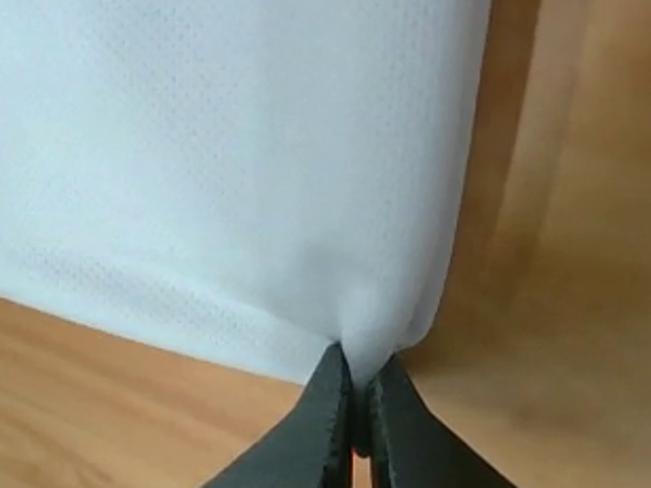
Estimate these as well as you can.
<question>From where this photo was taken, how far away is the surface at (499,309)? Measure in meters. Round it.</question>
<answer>0.13 meters.</answer>
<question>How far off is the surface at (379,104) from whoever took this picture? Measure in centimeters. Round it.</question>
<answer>12 centimeters.</answer>
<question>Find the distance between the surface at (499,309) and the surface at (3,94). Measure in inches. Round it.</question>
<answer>4 inches.</answer>
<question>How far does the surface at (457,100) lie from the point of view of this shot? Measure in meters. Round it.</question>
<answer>0.12 meters.</answer>
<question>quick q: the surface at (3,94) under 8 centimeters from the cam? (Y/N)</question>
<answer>N.</answer>
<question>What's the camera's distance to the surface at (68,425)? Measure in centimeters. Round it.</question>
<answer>22 centimeters.</answer>
